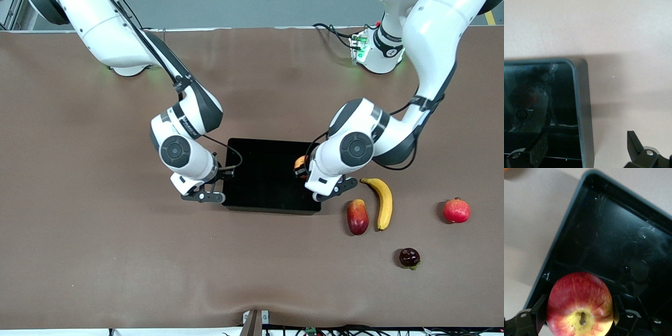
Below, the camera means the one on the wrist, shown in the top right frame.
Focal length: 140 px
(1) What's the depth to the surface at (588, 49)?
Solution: 23.2 centimetres
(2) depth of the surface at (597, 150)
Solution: 28.4 centimetres
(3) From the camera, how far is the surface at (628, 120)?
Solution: 25.3 centimetres
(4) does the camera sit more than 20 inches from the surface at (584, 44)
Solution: no
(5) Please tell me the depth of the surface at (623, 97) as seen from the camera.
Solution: 24.3 centimetres
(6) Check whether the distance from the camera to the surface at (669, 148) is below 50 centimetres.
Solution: yes
